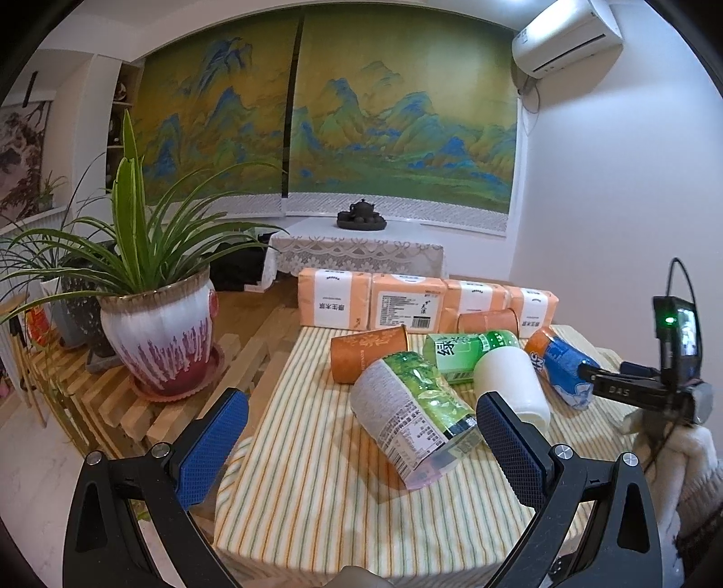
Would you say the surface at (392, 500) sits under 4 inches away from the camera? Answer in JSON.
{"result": false}
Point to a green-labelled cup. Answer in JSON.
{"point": [411, 416]}
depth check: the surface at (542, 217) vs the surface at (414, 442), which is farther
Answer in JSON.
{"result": "surface at (542, 217)"}
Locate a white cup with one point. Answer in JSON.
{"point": [511, 380]}
